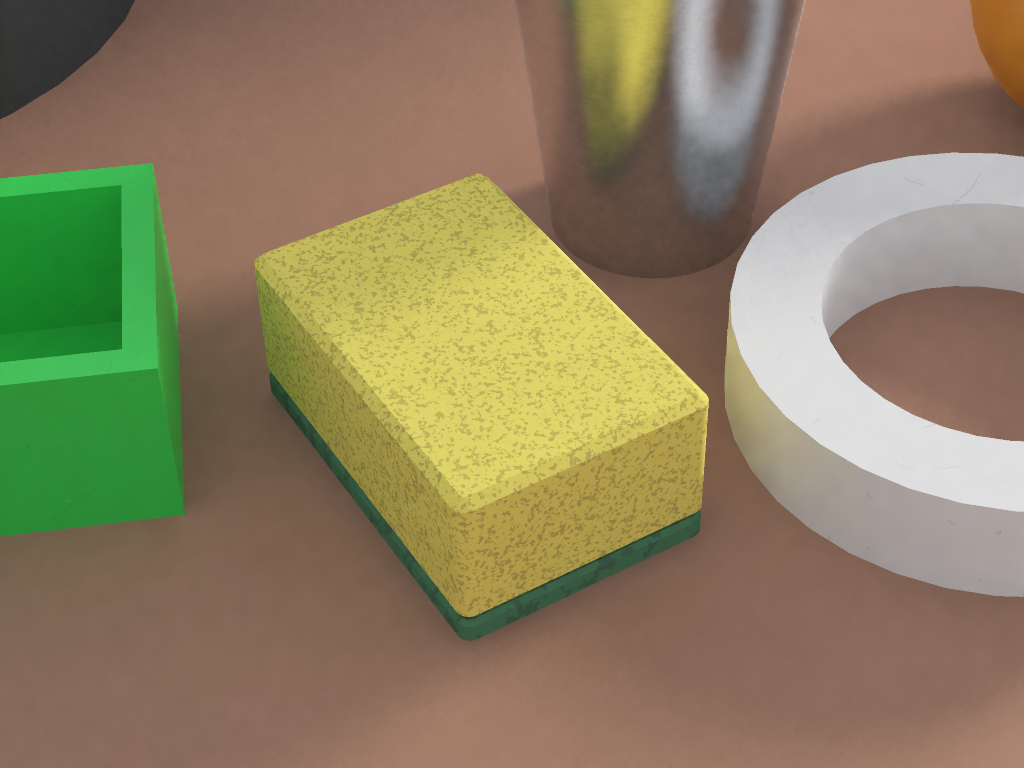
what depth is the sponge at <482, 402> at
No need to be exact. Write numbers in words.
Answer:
Three hundred seventy-seven millimetres
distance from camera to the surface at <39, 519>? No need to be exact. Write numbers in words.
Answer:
Four hundred five millimetres
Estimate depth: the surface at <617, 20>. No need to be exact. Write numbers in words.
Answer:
Four hundred seven millimetres
